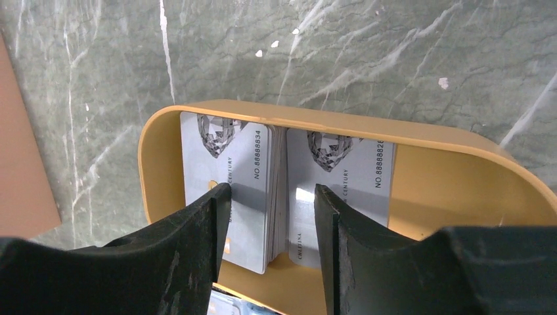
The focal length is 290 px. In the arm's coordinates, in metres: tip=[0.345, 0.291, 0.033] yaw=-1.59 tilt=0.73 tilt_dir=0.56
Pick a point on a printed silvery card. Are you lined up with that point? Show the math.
Printed silvery card: at (343, 162)
Where the gripper would land if lowered vertically: (272, 191)
Offset right in the image ≈ 0.032 m
Offset up in the image ≈ 0.016 m
Image right, in the arm's axes = (cos(yaw), sin(yaw)) = (cos(-1.59), sin(-1.59)) = (-0.019, -1.000)
Image up, in the arm's axes = (-sin(yaw), cos(yaw)) = (1.000, -0.019)
Move = offset right * image right + offset up * image up = 0.032 * (-0.019, -1.000) + 0.016 * (1.000, -0.019) = (0.015, -0.032) m
Target = tip + move = (0.345, 0.291) + (0.015, -0.032) = (0.360, 0.259) m
Length of the move = sqrt(0.015^2 + (-0.032)^2) = 0.035 m
Lined up (within 0.02 m)? 0.035 >= 0.02, so no
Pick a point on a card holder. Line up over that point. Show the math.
Card holder: at (463, 185)
Where the gripper would land if lowered vertically: (272, 191)
Offset right in the image ≈ 0.087 m
Offset up in the image ≈ 0.011 m
Image right, in the arm's axes = (cos(yaw), sin(yaw)) = (cos(-1.59), sin(-1.59)) = (-0.019, -1.000)
Image up, in the arm's axes = (-sin(yaw), cos(yaw)) = (1.000, -0.019)
Move = offset right * image right + offset up * image up = 0.087 * (-0.019, -1.000) + 0.011 * (1.000, -0.019) = (0.009, -0.087) m
Target = tip + move = (0.345, 0.291) + (0.009, -0.087) = (0.354, 0.204) m
Length of the move = sqrt(0.009^2 + (-0.087)^2) = 0.087 m
Lined up already (within 0.02 m)? 0.087 >= 0.02, so no
